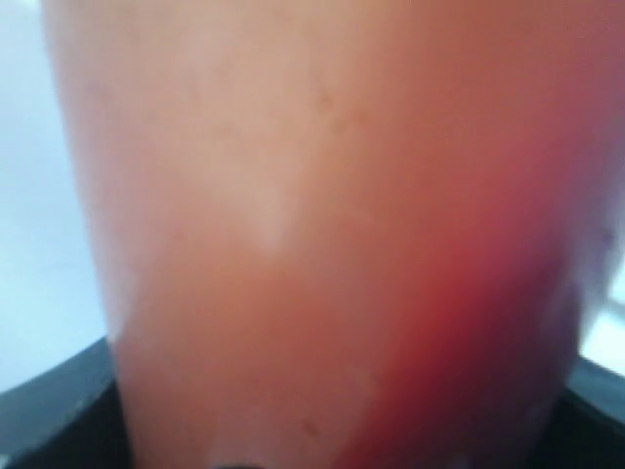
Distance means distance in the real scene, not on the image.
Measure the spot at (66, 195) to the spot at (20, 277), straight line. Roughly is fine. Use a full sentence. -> The spot at (66, 195) and the spot at (20, 277) sit about 3 inches from each other.
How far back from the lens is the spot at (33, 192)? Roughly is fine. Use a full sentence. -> The camera sees the spot at (33, 192) at a depth of 16 inches.
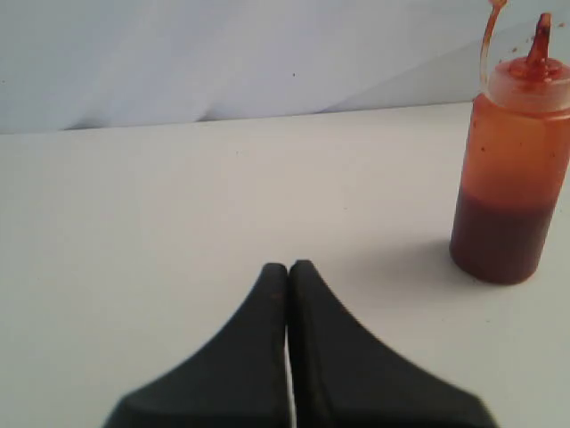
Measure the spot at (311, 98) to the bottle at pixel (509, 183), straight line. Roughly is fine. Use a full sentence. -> The spot at (311, 98) and the bottle at pixel (509, 183) sit about 17 inches from each other.
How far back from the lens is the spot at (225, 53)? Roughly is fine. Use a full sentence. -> The camera sees the spot at (225, 53) at a depth of 26 inches.
